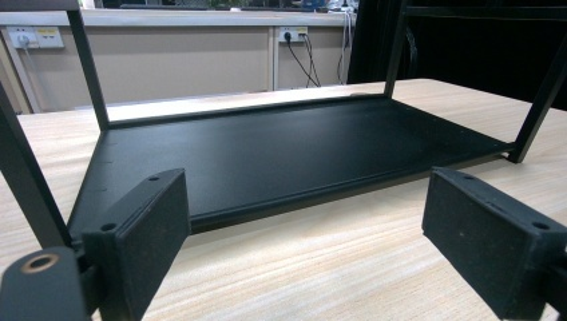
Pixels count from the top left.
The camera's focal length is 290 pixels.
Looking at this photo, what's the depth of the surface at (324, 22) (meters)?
1.555m
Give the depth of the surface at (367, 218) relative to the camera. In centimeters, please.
20.1cm
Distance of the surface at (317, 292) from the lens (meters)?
0.148m
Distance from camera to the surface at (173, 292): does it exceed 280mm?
no
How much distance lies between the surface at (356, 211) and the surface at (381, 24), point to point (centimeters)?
128.4cm
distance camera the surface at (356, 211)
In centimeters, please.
20.7cm
